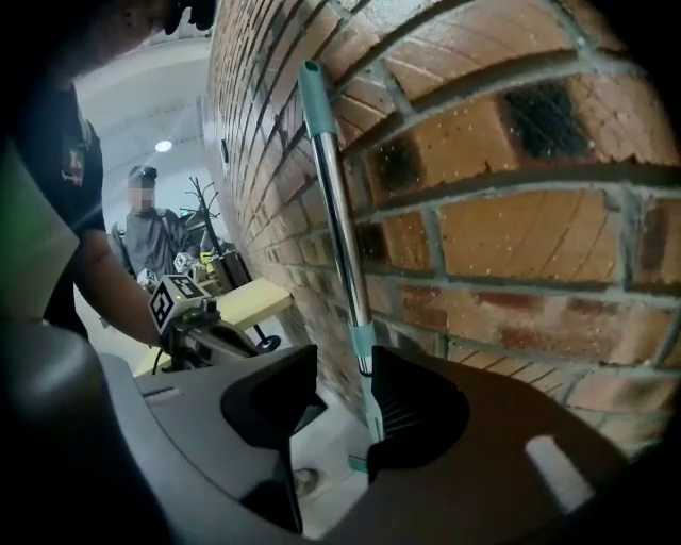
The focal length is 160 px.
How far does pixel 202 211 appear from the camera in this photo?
112.6 centimetres

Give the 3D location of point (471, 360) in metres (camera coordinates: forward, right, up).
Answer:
(0.114, 0.122, -0.086)

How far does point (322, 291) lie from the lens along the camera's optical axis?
29.4 centimetres

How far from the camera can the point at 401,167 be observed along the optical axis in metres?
0.098

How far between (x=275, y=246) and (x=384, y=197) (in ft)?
1.226

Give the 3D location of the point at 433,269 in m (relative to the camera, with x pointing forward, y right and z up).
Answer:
(0.115, 0.071, 0.000)

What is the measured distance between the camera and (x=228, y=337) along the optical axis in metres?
0.222

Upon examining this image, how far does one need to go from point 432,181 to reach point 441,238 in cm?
3.9

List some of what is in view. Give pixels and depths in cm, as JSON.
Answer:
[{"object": "pole", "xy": [338, 235], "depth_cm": 11.8}]

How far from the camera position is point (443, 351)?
0.453ft

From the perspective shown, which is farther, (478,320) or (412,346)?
(412,346)

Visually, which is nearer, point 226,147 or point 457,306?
point 457,306

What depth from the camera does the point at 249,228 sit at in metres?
0.651

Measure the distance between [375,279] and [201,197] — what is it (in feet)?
5.630

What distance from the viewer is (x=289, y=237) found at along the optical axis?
310 mm

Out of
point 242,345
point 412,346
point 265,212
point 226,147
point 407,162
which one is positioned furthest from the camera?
point 226,147

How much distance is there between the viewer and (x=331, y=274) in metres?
0.240

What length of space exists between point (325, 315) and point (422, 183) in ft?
1.021
